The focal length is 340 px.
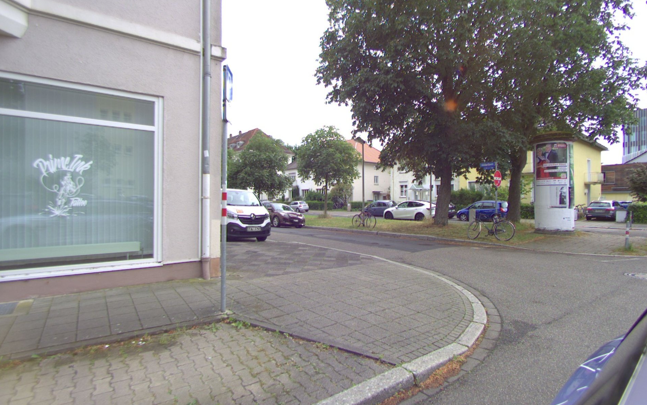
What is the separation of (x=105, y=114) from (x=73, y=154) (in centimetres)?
82

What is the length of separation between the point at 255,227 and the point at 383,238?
16.4ft

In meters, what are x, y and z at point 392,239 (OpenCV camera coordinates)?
(2.62, 1.35, 12.93)

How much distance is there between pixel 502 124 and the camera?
15.1m

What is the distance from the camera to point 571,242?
11724mm

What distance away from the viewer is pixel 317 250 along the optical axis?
31.4ft

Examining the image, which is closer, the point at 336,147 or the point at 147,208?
the point at 147,208

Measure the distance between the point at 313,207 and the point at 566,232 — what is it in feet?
122

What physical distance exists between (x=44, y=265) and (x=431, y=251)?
8.67 meters

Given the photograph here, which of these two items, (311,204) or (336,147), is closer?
(336,147)

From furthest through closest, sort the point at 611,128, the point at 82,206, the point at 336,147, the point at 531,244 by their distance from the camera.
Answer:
the point at 336,147 > the point at 611,128 > the point at 531,244 > the point at 82,206

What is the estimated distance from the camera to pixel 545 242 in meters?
11.9

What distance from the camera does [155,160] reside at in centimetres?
551

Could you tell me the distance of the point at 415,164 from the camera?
1967 cm

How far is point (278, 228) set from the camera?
17782 millimetres

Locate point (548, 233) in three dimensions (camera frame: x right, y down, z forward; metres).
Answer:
(9.14, 1.22, 13.81)

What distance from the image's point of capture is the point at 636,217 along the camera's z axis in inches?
811

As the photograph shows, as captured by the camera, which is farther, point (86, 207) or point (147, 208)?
point (147, 208)

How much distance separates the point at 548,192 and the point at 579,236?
1.95 metres

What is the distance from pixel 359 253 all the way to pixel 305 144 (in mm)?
17717

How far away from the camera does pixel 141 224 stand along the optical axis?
569cm

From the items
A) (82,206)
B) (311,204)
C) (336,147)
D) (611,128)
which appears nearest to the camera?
(82,206)

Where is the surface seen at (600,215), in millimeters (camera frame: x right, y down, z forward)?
(20305, 944, 24979)
